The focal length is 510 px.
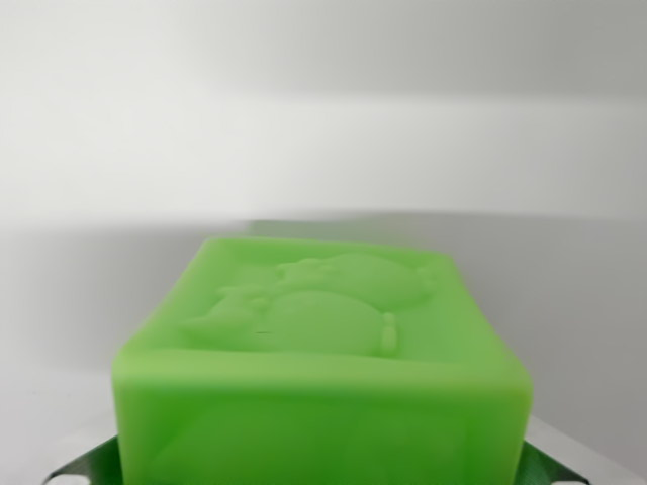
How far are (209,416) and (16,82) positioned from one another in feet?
0.287

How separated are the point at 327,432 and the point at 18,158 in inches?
3.70

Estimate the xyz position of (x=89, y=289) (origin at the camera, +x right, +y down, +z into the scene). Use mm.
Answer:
(-58, 11, 125)

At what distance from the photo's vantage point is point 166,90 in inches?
4.36

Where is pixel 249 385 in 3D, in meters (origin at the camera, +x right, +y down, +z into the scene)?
(-0.011, 0.019, 0.068)

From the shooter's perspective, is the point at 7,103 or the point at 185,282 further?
the point at 7,103

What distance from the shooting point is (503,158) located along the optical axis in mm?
115

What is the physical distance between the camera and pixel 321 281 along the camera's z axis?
3.49 inches

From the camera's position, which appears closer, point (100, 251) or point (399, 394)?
point (399, 394)

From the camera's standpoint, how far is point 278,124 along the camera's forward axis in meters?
0.113

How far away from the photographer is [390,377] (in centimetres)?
6.9

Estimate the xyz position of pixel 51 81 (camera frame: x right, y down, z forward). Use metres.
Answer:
(-0.060, -0.035, 0.110)

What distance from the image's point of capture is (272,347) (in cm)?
7.3

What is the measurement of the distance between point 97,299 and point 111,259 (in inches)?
0.45

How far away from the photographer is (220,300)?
0.266ft

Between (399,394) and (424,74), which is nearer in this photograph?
(399,394)

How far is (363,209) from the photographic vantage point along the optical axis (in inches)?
4.65

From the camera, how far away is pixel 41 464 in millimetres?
79

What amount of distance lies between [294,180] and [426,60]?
38 mm

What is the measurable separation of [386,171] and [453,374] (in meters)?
0.057

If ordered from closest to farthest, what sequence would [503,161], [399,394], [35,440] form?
[399,394], [503,161], [35,440]

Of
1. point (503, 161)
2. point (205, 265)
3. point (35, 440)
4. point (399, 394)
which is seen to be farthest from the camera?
point (35, 440)
